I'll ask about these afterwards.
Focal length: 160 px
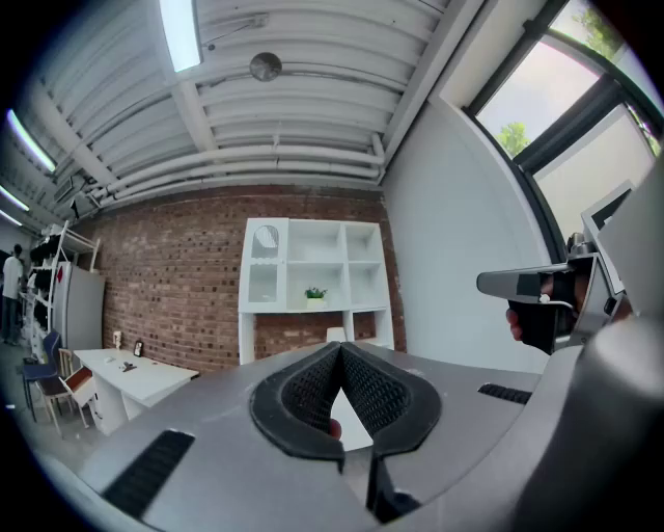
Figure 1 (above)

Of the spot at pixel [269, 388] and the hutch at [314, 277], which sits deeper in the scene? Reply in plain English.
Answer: Given the spot at pixel [269, 388] and the hutch at [314, 277], the farther one from the lens is the hutch at [314, 277].
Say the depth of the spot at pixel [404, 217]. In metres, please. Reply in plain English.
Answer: Looking through the camera, the spot at pixel [404, 217] is about 1.38 m away.
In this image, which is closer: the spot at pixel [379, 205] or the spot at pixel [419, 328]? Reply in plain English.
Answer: Comparing the spot at pixel [379, 205] with the spot at pixel [419, 328], the nearer to the camera is the spot at pixel [419, 328].
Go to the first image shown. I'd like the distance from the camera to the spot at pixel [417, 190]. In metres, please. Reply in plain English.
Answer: The spot at pixel [417, 190] is at a depth of 1.17 m.
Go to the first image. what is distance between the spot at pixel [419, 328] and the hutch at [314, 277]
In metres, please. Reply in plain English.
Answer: A string stretched from the spot at pixel [419, 328] to the hutch at [314, 277] would measure 0.97 m.
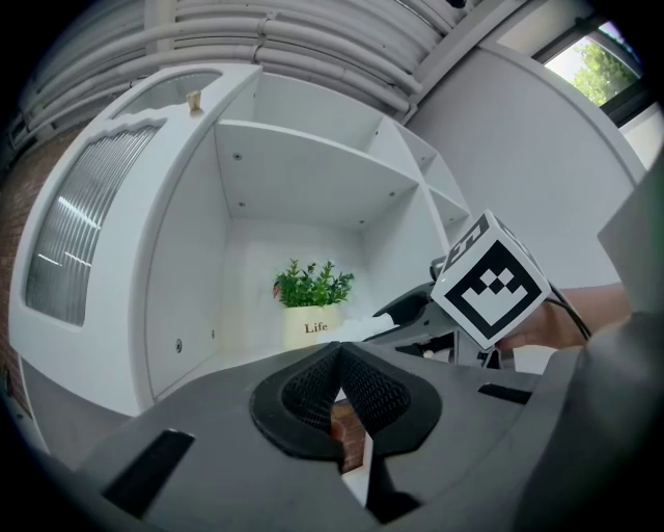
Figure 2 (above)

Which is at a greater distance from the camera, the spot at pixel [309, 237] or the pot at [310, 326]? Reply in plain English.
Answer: Between the spot at pixel [309, 237] and the pot at [310, 326], the greater distance from the camera belongs to the spot at pixel [309, 237].
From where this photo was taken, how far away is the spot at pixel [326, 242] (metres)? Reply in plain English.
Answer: The spot at pixel [326, 242] has a depth from the camera of 0.43 m.
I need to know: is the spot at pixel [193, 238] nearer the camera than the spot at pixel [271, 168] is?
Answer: yes
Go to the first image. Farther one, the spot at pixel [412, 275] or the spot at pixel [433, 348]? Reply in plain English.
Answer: Of the two, the spot at pixel [412, 275] and the spot at pixel [433, 348], the farther is the spot at pixel [412, 275].
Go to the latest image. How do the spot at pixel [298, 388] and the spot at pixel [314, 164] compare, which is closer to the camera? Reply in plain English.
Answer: From the camera's viewpoint, the closer of the spot at pixel [298, 388] and the spot at pixel [314, 164] is the spot at pixel [298, 388].
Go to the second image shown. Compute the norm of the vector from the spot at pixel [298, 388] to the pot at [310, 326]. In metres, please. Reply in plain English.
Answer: The spot at pixel [298, 388] and the pot at [310, 326] are 0.20 m apart.
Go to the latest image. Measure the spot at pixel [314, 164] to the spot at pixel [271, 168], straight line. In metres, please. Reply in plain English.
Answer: Measured point to point, the spot at pixel [314, 164] and the spot at pixel [271, 168] are 0.08 m apart.
